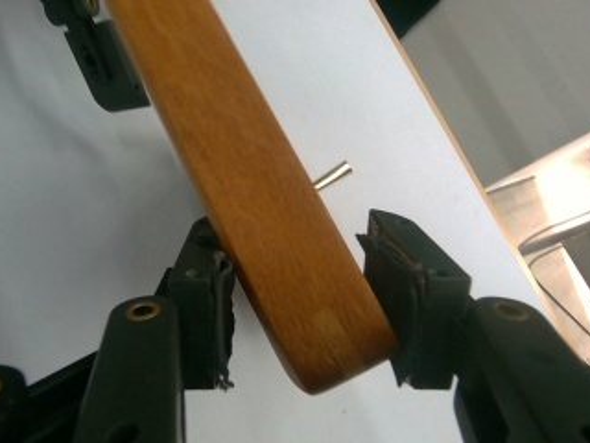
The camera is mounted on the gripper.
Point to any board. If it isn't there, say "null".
<246, 167>
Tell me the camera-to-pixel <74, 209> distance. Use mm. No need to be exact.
185 millimeters
